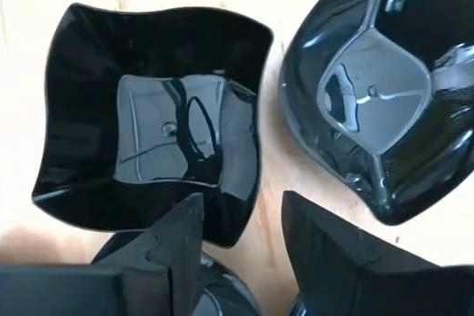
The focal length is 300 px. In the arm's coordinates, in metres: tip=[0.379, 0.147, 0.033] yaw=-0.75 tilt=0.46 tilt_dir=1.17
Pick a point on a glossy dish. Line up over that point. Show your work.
Glossy dish: pixel (378, 120)
Going straight down, the gripper lands at: (244, 196)
Gap right in the image ≈ 0.052 m
Gap up in the image ≈ 0.031 m
Image right, in the arm's axes = (cos(yaw), sin(yaw)) = (cos(-0.75), sin(-0.75)) = (0.732, -0.682)
Image up, in the arm's axes = (-sin(yaw), cos(yaw)) = (0.682, 0.732)
Move = gap right × image right + gap up × image up = 0.052 × (0.732, -0.682) + 0.031 × (0.682, 0.732) = (0.059, -0.013) m
Target = tip + move = (0.379, 0.147) + (0.059, -0.013) = (0.438, 0.134) m
Distance to move = √(0.059² + (-0.013)²) = 0.060 m
Lined up already (within 0.02 m)? 0.060 ≥ 0.02, so no
